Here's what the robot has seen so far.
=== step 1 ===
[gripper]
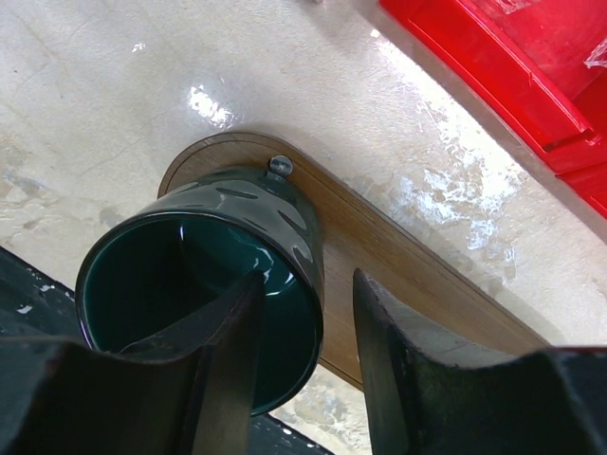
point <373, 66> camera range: 19.6 centimetres
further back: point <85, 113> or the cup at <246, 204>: Point <85, 113>
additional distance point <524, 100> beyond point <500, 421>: 11.9 centimetres
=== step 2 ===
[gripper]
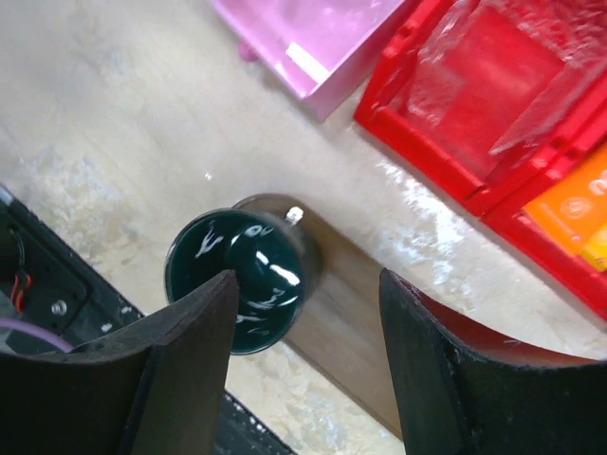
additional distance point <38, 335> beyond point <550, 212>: 12.5 centimetres
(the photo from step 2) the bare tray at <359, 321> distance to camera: 29.8 centimetres
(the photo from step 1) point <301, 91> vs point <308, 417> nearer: Point <301, 91>
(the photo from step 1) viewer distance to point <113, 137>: 22.2 centimetres
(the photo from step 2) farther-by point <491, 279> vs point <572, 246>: 5.5 centimetres
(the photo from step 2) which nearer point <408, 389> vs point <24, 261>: Point <408, 389>
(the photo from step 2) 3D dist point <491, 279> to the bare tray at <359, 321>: 11.2 centimetres
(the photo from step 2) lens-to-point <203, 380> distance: 9.9 centimetres
